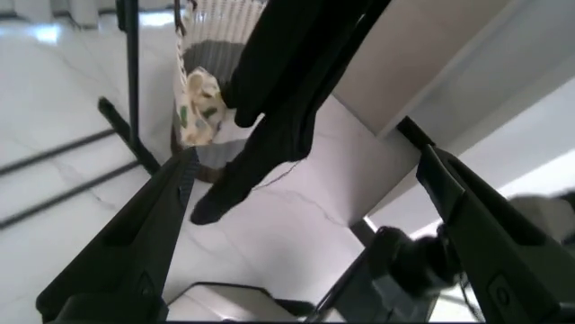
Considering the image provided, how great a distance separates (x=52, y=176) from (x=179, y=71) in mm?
519

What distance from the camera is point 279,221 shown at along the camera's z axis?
3.377 feet

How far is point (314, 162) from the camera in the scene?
1.25 meters

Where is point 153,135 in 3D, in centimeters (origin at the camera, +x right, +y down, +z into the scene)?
(-46.2, -10.0, 101.2)

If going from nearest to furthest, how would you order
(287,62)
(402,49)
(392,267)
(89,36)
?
1. (287,62)
2. (392,267)
3. (89,36)
4. (402,49)

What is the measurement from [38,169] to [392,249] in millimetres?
934

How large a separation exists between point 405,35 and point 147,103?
3.620 feet

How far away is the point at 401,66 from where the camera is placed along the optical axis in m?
1.32

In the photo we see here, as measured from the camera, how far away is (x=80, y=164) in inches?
33.85

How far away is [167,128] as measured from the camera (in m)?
1.05

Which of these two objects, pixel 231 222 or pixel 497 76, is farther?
pixel 497 76

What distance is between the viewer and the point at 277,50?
27.6 cm

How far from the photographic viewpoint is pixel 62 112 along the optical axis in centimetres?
92.5

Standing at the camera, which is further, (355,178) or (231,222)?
(355,178)

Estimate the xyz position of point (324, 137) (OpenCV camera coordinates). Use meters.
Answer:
(0.180, -0.125, 1.368)

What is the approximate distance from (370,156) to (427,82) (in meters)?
0.41

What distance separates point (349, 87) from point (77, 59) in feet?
3.87

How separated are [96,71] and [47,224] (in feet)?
1.95

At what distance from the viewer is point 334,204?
3.851 ft

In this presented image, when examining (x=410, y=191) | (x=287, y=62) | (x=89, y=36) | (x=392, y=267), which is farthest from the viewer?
(x=89, y=36)

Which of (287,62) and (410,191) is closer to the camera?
(287,62)

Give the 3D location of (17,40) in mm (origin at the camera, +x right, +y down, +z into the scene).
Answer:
(-929, -426, 1001)

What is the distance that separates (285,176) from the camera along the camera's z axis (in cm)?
114.7
